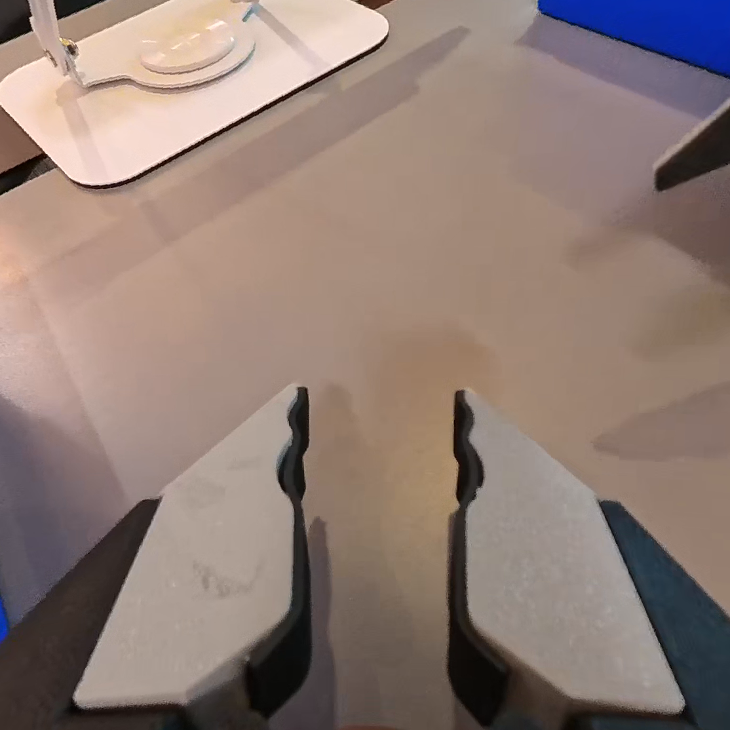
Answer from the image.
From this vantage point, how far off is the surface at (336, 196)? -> 285 mm
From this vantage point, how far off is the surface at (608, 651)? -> 62 mm
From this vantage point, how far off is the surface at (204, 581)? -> 74 mm
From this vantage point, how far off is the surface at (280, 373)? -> 220 mm
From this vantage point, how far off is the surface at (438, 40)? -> 367 mm
